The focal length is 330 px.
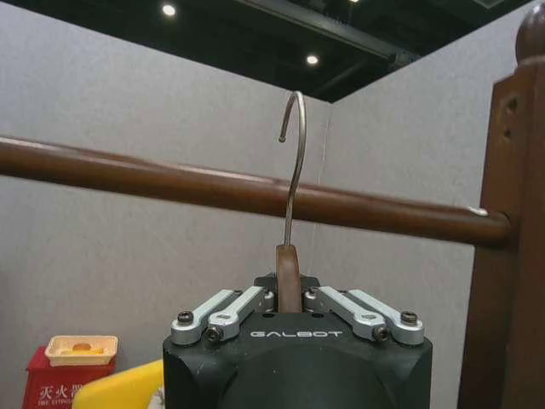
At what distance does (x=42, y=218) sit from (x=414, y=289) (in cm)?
128.7

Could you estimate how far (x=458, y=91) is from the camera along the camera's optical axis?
3.349 feet

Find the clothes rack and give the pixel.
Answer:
(255, 194)

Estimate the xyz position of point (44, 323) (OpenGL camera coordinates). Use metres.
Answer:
(-0.804, -0.421, -1.186)

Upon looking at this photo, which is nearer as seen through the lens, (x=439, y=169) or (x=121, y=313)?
(x=439, y=169)

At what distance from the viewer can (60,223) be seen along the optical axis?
3.904 feet

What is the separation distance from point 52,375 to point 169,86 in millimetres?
1049

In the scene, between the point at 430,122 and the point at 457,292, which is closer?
the point at 457,292

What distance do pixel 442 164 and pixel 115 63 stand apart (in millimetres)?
1172

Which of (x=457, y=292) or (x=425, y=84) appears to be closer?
(x=457, y=292)

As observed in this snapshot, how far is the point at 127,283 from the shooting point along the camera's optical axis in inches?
50.37

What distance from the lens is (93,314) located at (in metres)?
1.242

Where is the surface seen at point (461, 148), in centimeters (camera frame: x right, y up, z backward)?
(57.7, 17.3, -99.3)

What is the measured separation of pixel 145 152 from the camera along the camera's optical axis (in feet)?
3.971

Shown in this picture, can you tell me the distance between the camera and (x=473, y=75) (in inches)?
38.51

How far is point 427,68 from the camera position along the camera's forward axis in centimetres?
111.3

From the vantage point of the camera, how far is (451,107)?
1.037 m

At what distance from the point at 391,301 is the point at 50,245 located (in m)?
1.213
